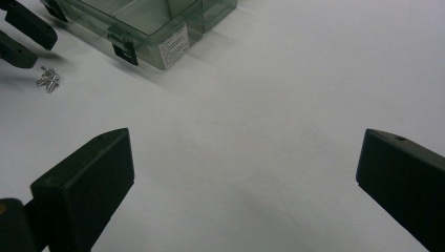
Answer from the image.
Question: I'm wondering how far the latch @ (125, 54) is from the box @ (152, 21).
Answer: About 5.0 cm.

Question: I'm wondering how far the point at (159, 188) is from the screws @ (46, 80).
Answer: About 15.8 cm.

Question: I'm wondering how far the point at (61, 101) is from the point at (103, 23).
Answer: About 7.9 cm.

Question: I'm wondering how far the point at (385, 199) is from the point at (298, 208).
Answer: About 7.8 cm.

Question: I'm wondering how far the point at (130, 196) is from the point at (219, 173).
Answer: About 6.4 cm.

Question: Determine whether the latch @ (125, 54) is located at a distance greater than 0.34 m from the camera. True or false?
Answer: false

